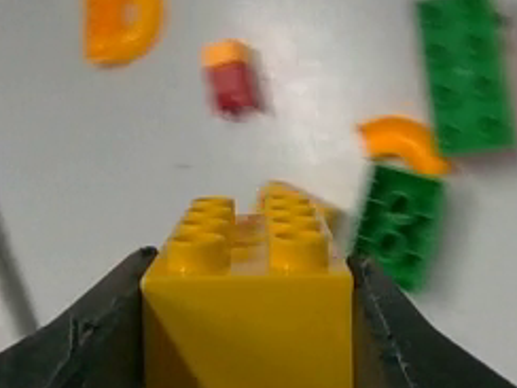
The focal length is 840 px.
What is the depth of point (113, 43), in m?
0.411
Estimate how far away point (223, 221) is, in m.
0.158
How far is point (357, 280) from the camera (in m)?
0.127
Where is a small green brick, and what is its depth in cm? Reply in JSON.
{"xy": [460, 24], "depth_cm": 32.2}
